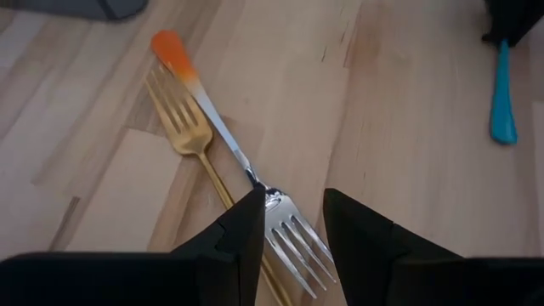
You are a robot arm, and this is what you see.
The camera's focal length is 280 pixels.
Would the gripper still be short of the golden fork at x=189, y=133 after advancing 2 in in the direction it points?
yes
What side-to-side motion aligns the claw with the golden fork at x=189, y=133, in inches? Digits only. Count right as positive.
-2.6
